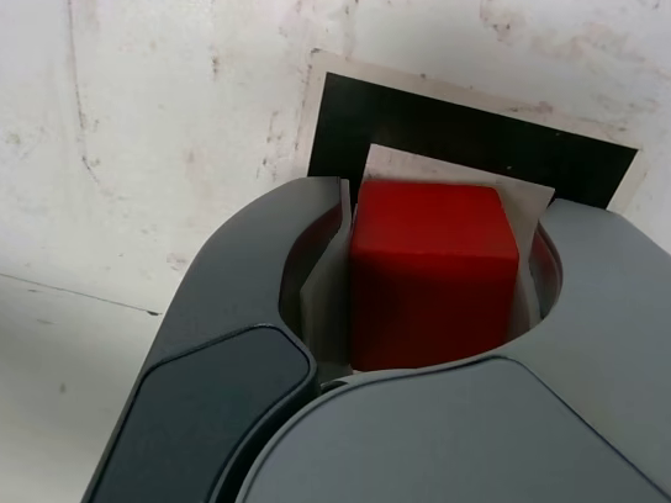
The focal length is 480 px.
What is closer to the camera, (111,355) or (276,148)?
(276,148)

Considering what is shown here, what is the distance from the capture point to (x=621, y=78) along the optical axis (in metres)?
0.135

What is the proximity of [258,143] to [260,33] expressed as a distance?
34mm

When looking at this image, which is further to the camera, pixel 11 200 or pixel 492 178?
pixel 11 200

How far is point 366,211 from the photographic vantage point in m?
0.132

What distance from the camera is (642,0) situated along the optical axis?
125 millimetres

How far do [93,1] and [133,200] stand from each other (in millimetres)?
65

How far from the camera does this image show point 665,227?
0.512 ft

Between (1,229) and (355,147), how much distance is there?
145 mm

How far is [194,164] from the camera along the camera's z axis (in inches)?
6.47

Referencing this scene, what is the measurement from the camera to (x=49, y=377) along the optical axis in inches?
9.15

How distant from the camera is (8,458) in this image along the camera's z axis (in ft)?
0.896

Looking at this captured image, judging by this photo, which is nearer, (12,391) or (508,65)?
(508,65)

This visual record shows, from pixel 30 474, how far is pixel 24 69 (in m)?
0.239

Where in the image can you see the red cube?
(436,275)

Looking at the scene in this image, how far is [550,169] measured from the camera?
151 millimetres

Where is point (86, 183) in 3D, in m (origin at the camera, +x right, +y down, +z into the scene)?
(-0.090, -0.025, 0.173)

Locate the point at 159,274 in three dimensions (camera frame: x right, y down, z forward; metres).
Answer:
(-0.070, 0.009, 0.191)
